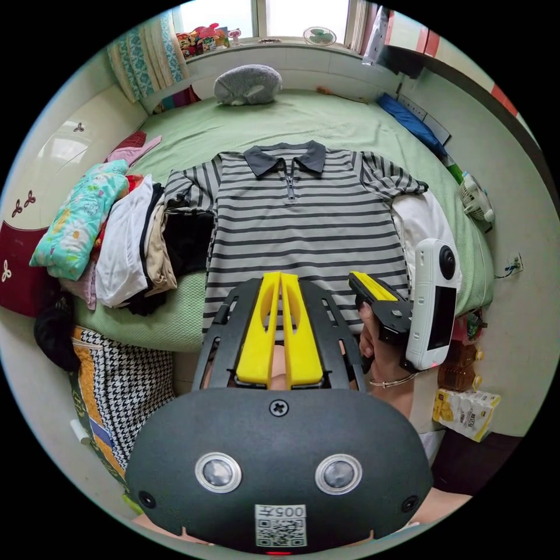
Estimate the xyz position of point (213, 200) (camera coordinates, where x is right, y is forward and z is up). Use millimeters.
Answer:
(-201, 422, 246)

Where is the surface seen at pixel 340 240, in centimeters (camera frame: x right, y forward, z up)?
(15.4, 40.5, 11.5)

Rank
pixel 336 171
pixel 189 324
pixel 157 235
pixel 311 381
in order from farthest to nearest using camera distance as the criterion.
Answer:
pixel 336 171
pixel 189 324
pixel 157 235
pixel 311 381

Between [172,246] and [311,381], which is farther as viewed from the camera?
[172,246]

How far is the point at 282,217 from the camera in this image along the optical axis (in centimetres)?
42.3

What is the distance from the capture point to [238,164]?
453 millimetres

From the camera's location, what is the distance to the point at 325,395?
0.050 metres

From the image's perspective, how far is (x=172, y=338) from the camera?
38.2 centimetres

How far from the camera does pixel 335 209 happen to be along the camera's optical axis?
0.423 metres

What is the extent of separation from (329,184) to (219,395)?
0.560m

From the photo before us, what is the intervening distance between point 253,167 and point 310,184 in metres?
0.196

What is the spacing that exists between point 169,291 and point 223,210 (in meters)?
0.268

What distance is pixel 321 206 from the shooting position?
0.427 meters

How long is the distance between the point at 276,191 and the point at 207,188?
21.2 cm

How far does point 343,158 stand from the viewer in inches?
17.93

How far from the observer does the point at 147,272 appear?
1.048 ft

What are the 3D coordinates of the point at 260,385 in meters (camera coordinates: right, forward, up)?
(-0.009, 0.061, -0.044)

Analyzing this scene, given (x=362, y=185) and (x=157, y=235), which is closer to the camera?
(x=157, y=235)

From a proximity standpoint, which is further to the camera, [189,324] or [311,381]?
[189,324]

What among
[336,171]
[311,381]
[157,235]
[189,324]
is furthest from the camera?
[336,171]

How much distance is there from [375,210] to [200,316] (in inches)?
22.39

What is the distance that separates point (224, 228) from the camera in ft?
1.302

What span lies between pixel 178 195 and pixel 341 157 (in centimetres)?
54.2
